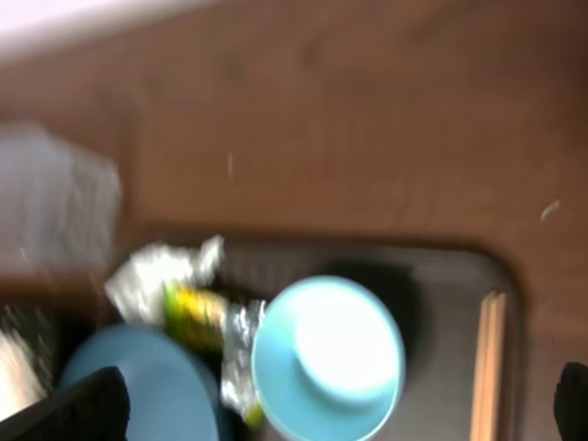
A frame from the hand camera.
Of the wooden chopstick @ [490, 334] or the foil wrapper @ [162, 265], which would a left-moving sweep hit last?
The foil wrapper
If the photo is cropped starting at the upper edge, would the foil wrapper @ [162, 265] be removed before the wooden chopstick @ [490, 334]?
Yes
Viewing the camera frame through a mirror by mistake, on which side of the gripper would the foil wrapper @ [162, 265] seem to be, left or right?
Right
